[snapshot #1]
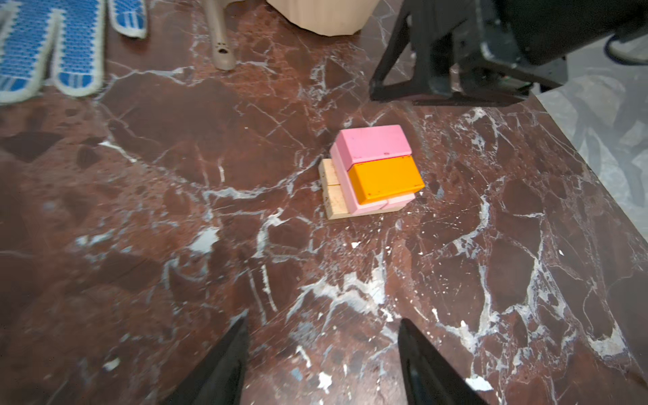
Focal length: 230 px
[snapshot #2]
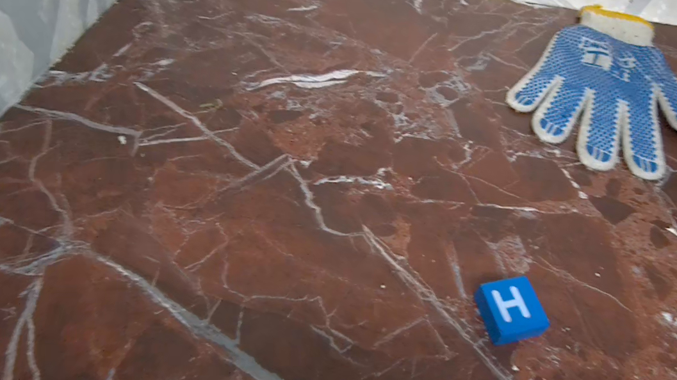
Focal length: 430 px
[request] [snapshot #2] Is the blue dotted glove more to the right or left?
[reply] right
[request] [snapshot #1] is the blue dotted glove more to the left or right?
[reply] left
